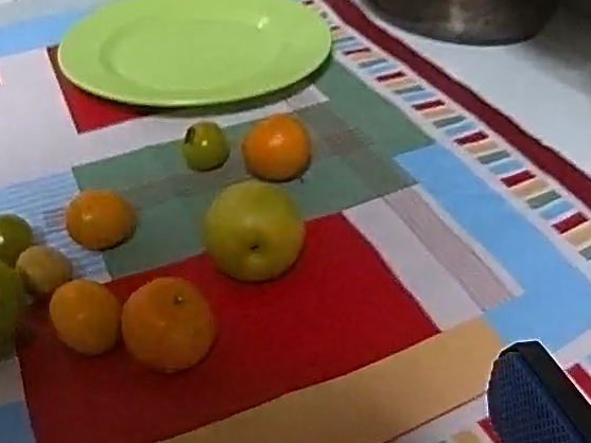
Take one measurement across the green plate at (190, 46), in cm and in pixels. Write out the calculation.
True size ≈ 22.1 cm
Edges: (58, 55), (330, 40)
Size in pixels = √((330 - 58)² + (55 - 40)²) = 272 px
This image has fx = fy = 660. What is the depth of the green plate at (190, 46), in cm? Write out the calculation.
Depth = focal length · true size / size in pixels = 660 · 22.1 / 272 = 53.6 cm
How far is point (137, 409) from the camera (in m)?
0.263
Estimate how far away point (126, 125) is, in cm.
45.6
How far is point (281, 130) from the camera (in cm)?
38.0
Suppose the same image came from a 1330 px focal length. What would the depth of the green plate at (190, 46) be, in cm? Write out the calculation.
Depth = focal length · true size / size in pixels = 1330 · 22.1 / 272 = 108.1 cm
